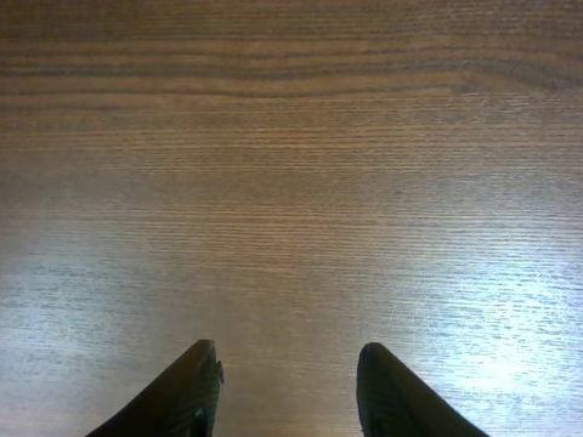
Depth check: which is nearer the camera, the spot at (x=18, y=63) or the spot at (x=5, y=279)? spot at (x=18, y=63)
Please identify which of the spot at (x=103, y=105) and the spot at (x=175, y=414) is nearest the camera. spot at (x=175, y=414)
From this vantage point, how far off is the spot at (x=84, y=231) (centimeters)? 25.6
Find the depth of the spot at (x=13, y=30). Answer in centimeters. 22.1
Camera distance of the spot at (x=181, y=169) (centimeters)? 23.5
